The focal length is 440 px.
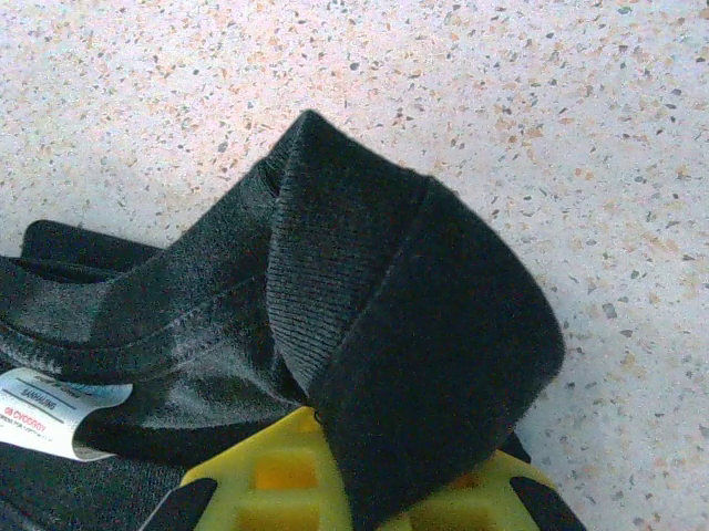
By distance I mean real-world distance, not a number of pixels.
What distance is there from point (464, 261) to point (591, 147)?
0.097m

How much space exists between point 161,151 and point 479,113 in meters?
0.135

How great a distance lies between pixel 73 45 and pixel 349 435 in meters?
0.250

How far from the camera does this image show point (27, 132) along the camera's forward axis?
0.730ft

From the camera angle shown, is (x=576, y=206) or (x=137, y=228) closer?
(x=576, y=206)

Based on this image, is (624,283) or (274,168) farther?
(624,283)

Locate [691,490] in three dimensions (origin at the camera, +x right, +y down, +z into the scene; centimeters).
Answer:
(9.2, 6.0, 11.7)

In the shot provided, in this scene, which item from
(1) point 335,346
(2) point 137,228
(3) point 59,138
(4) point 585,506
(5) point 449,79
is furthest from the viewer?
(3) point 59,138

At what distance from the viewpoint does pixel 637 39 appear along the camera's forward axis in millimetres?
130

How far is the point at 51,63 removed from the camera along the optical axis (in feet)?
0.722

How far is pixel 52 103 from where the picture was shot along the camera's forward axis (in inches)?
8.57

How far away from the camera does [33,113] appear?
8.72 inches

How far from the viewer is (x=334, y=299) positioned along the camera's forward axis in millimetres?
66

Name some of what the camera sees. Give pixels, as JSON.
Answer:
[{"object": "neck tag", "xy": [49, 409]}]

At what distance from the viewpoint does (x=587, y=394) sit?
0.128m

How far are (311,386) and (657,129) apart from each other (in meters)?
0.127

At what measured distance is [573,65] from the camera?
0.446 ft

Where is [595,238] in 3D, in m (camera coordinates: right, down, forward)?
(0.072, -0.010, 0.130)
